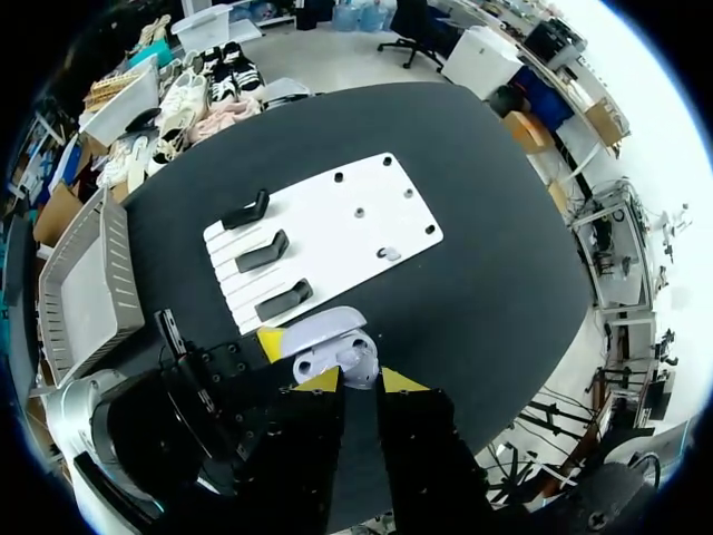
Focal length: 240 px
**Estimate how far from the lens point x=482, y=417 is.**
about 11.8 inches

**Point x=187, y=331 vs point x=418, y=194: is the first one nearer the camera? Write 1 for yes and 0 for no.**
1

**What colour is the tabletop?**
The tabletop is dark grey.

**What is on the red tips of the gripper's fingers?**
The fingertips are yellow, not red.

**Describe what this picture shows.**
A wide-angle view from a gripper with yellow fingertips shows a pale object close to it and a white board with black pieces on a dark table, with shoes, boxes and shelves around the room.

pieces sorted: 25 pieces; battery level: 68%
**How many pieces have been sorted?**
25 pieces have been sorted.

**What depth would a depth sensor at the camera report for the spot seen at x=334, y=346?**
about 4.6 inches

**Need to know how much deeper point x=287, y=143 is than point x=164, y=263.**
about 2.3 inches

